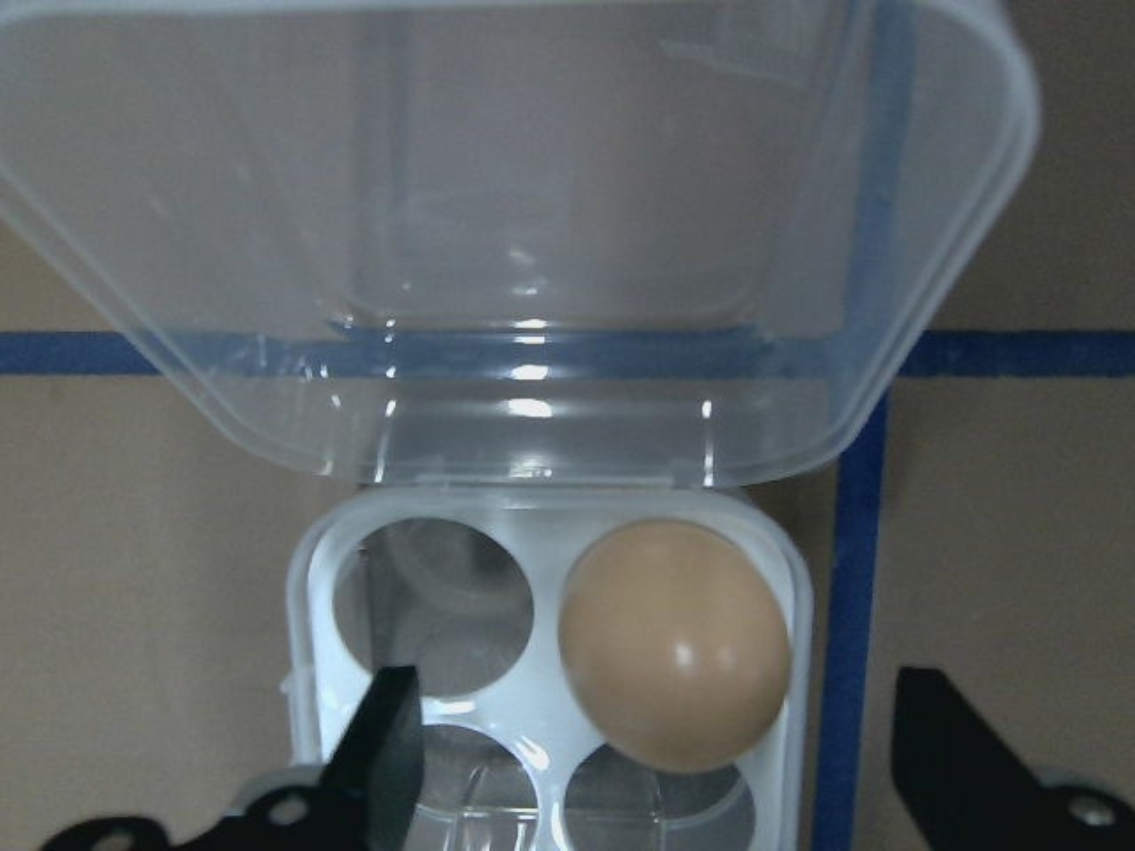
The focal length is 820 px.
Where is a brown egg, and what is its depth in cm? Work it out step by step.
Pixel: (676, 655)
Opposite edges: (600, 539), (746, 749)
Size in pixels = sqrt((746 - 600)**2 + (749 - 539)**2) = 256 px
Actual size ~ 4.3 cm
Distance from the camera = focal length * actual size / size in pixels = 820 * 4.3 / 256 = 13.8 cm
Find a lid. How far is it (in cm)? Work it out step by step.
Pixel: (458, 240)
Opposite edges: (34, 242), (976, 242)
Size in pixels = 976 - 34 = 942 px
Actual size ~ 20.5 cm
Distance from the camera = focal length * actual size / size in pixels = 820 * 20.5 / 942 = 17.8 cm
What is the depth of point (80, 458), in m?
0.195
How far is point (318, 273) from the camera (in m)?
0.183
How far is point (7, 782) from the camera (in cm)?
21.6
